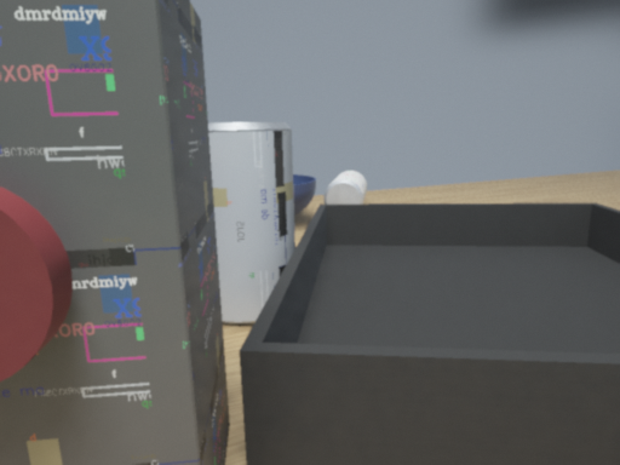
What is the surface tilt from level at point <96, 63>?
~90°
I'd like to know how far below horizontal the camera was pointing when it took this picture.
~13°
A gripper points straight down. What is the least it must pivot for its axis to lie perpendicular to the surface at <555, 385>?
~90°
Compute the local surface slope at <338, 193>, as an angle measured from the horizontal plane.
~90°
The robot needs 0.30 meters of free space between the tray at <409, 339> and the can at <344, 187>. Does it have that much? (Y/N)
N
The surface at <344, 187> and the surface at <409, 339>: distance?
~0.36 meters
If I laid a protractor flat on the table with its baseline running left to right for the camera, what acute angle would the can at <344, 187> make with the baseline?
~81°
